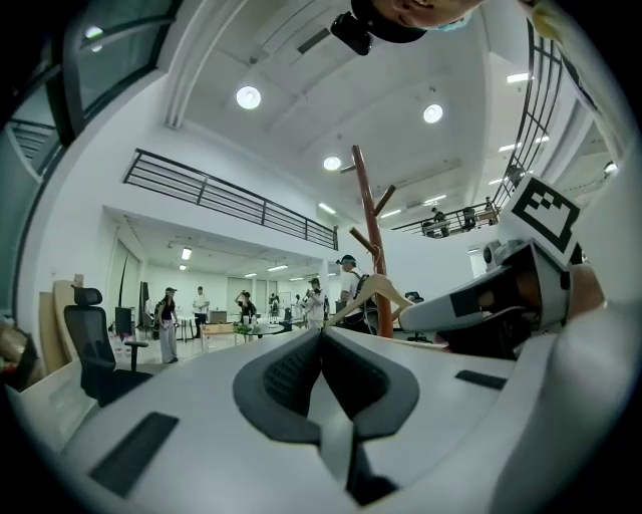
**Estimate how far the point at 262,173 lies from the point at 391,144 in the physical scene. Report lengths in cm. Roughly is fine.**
449cm

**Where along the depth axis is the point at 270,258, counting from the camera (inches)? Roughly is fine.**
191in

